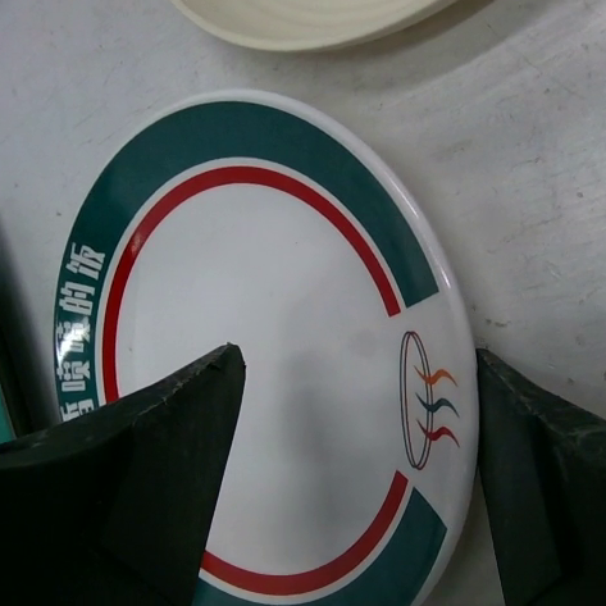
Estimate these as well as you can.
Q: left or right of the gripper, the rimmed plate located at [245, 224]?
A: Hmm, left.
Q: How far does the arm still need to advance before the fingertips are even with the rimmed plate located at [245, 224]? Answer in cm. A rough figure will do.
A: That'd be 5 centimetres.
